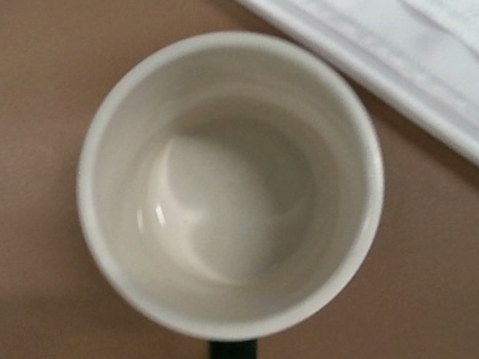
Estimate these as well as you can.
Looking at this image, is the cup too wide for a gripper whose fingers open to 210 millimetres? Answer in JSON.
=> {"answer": false}
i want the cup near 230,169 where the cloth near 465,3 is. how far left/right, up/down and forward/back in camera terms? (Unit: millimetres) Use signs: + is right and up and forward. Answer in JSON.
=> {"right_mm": 114, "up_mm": 81, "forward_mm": 11}
